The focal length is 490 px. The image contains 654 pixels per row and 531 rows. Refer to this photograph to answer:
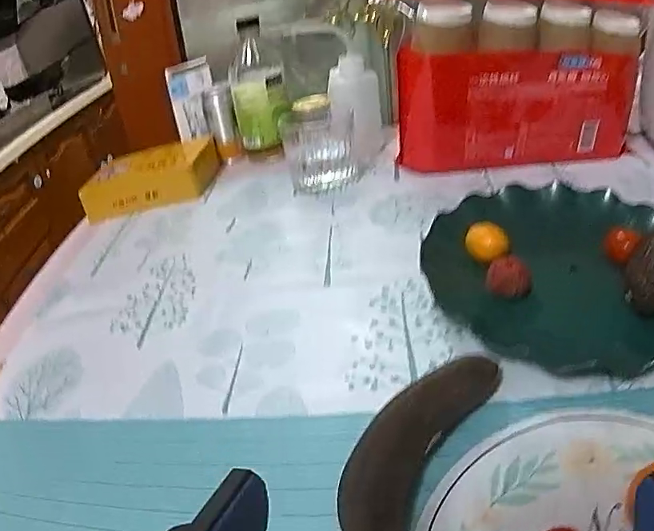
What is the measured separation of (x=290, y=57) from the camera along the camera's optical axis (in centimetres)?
60.6

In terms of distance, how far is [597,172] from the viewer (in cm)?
50.5

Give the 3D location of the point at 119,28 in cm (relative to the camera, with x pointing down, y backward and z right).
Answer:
(-36.8, -65.1, -33.7)

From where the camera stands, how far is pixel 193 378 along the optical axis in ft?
1.136

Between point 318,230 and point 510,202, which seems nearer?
point 510,202

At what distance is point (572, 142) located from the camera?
51.2 centimetres

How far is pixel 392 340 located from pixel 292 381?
76 mm

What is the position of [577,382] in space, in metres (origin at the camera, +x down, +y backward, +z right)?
(0.072, -0.274, 0.157)

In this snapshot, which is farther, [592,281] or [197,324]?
[197,324]

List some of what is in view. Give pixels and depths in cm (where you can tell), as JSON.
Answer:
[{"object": "black banana", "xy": [404, 441], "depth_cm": 23.6}, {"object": "tabletop", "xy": [127, 297], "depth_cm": 45.4}, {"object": "tomato", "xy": [620, 243]}]

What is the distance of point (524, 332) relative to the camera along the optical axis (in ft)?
1.023

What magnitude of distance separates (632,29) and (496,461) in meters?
0.486

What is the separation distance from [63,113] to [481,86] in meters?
1.607

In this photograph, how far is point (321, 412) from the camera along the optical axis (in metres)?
0.299

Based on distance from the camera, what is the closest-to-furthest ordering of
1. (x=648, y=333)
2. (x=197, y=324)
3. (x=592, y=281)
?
1. (x=648, y=333)
2. (x=592, y=281)
3. (x=197, y=324)

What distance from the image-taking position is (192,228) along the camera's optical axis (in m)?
0.540

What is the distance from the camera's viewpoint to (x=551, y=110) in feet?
1.582

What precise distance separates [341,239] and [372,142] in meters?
0.204
